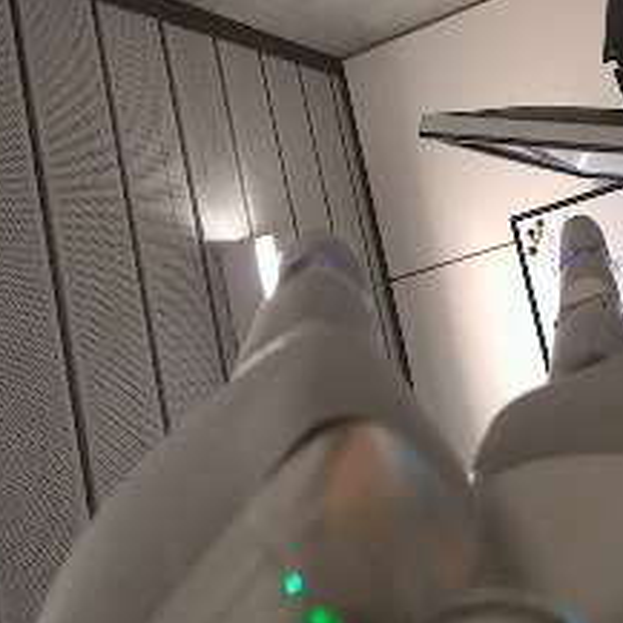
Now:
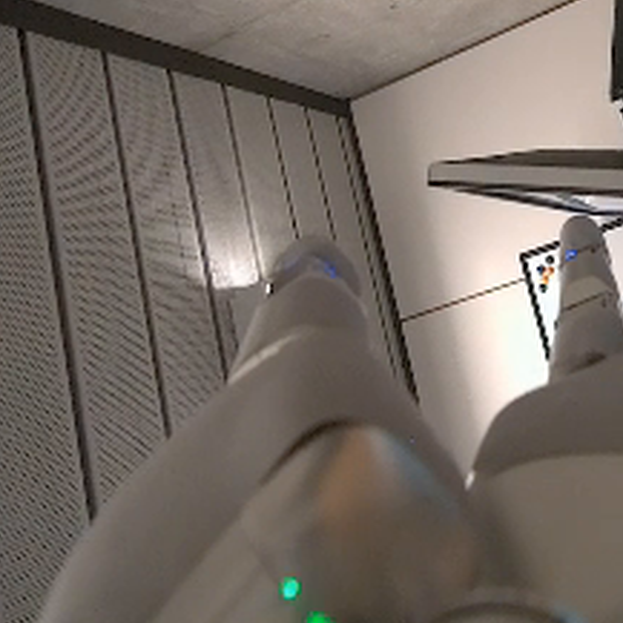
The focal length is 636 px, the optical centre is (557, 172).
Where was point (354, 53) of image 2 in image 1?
[348, 10]
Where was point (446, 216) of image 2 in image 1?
[437, 176]
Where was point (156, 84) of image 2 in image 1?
[147, 36]
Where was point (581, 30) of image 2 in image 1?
out of view
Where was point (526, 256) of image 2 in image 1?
[517, 219]
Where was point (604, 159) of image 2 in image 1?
[595, 116]
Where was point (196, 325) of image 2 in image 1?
[187, 277]
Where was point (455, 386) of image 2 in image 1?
[444, 348]
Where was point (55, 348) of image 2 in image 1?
[46, 294]
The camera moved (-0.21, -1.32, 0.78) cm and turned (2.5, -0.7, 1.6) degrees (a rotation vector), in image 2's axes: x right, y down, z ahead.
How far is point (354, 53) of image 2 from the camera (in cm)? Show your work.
Match in image 1: (348, 10)
Lens distortion: small, but non-square pixels can throw off triangulation
Depth ≈ 224.7 cm
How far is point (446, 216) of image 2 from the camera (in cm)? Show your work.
Match in image 1: (437, 176)
Lens distortion: small
Without the rotation = (437, 176) rotated by (-2.5, 0.7, -1.6) degrees = (445, 207)
Parallax in y = 207 − 216 = -9 px, too small to triangulate
Depth ≈ 246.8 cm
